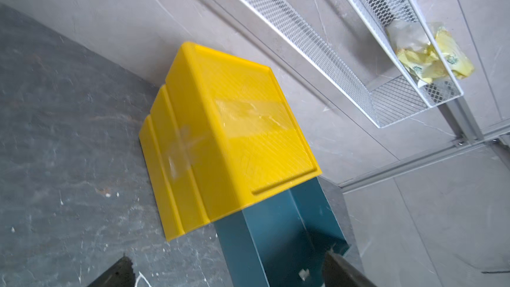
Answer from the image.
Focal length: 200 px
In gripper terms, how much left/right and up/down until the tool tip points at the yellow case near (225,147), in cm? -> Approximately 0.4 centimeters to the left and 0.1 centimeters up.
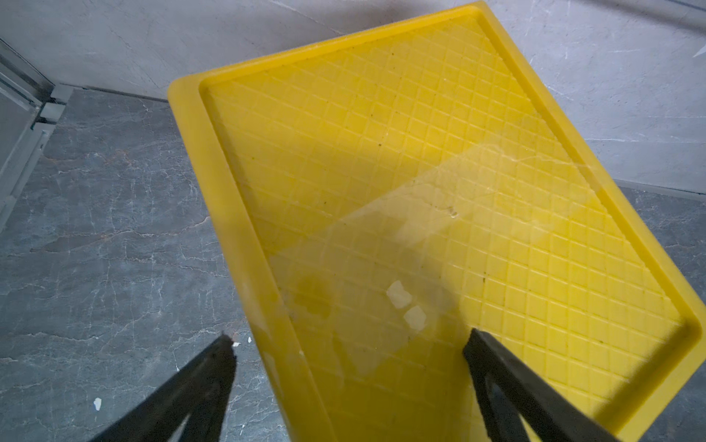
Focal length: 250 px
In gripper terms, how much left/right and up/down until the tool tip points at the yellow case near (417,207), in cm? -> Approximately 2.9 centimeters to the right and 4.0 centimeters up.
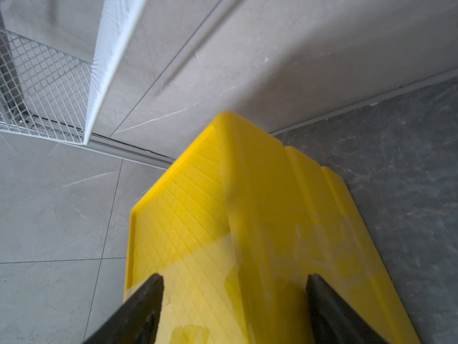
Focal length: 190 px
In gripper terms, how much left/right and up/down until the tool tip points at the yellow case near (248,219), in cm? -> Approximately 0.5 centimeters to the right and 2.5 centimeters up.
